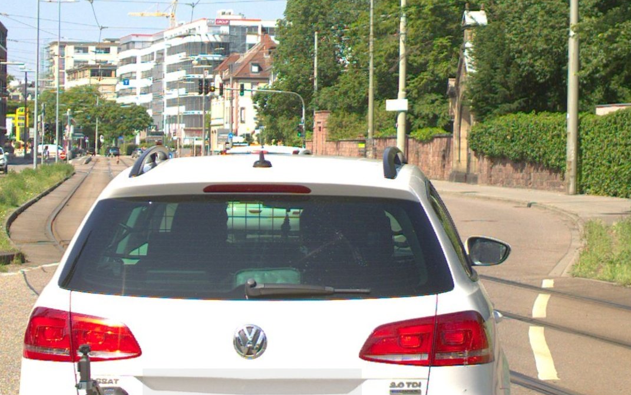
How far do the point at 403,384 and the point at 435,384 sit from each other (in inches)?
5.1

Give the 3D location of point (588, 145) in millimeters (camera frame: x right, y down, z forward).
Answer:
(7955, -1508, 59130)

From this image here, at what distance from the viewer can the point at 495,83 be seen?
7613cm

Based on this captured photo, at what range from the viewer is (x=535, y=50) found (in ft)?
243

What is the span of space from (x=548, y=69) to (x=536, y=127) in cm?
506

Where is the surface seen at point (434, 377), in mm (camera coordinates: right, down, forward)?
(361, 540, 6153)

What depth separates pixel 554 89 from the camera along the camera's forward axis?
75182 millimetres

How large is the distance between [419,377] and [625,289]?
1562cm

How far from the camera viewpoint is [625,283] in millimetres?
22217

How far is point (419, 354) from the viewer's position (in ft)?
20.4

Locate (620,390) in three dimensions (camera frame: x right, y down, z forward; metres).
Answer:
(1.87, 1.18, 12.50)

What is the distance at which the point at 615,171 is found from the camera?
195 ft

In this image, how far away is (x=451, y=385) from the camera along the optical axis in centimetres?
622

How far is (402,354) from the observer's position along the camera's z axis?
6.14 metres

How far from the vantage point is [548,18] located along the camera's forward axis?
7377 cm
